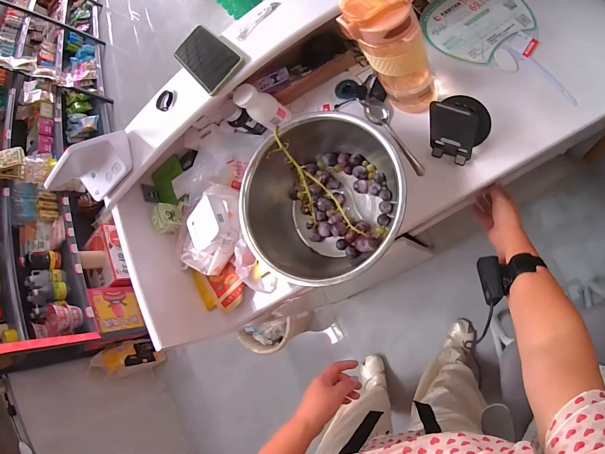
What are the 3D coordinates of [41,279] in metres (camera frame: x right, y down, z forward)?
(-1.157, 0.179, 1.228)

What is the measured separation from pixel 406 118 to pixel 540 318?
36.7 centimetres

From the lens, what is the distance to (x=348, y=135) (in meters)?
0.591

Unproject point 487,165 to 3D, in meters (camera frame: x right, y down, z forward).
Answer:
(0.280, -0.103, 0.483)

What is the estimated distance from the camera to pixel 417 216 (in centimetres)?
52.8

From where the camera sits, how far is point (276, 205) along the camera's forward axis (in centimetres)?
59.9

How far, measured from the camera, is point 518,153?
0.469 metres

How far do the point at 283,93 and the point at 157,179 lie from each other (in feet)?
1.094

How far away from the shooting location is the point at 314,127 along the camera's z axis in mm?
584

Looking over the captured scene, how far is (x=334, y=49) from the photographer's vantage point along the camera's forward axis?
57.4 cm

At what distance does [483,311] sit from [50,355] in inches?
73.11

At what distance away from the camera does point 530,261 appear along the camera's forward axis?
0.414 meters

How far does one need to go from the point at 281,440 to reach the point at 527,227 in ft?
3.682

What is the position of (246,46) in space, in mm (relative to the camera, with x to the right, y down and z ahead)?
(-87, -277, 480)

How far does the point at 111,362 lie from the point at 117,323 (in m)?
0.189

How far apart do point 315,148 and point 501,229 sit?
33.7cm

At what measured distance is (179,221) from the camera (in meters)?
0.669

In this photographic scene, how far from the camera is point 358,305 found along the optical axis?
50.80 inches
